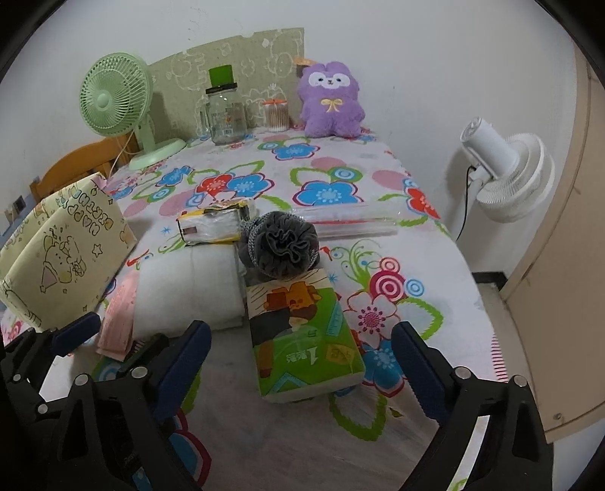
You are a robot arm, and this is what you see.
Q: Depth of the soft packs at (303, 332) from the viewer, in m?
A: Its depth is about 0.117 m.
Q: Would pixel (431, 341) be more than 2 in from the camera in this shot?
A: yes
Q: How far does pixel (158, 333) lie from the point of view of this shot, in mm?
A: Roughly 132 mm from the viewpoint.
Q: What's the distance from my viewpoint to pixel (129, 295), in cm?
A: Pixel (129, 295) sits about 15.9 cm away.
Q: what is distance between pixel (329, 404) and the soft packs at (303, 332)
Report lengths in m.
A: About 0.045 m.
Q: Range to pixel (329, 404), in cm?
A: 11.0 cm from the camera.
